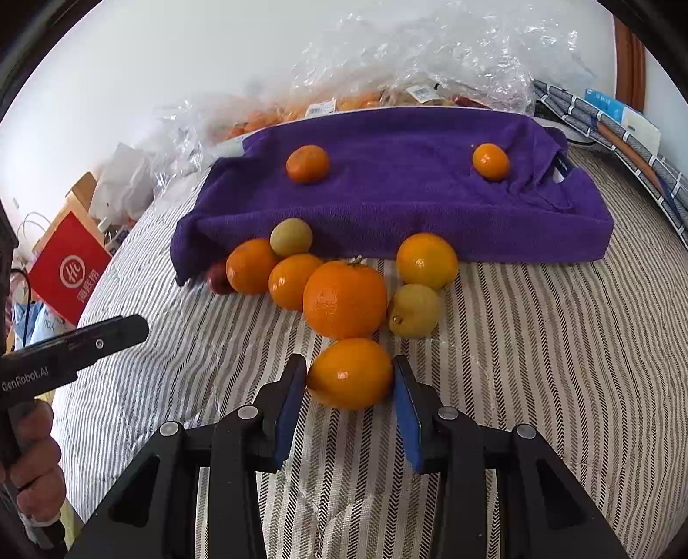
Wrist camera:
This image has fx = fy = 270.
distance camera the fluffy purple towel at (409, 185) 21 cm
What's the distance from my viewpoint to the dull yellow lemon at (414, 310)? 12 cm
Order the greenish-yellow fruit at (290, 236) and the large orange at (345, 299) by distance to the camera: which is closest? the large orange
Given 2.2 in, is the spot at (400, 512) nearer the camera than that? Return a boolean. false
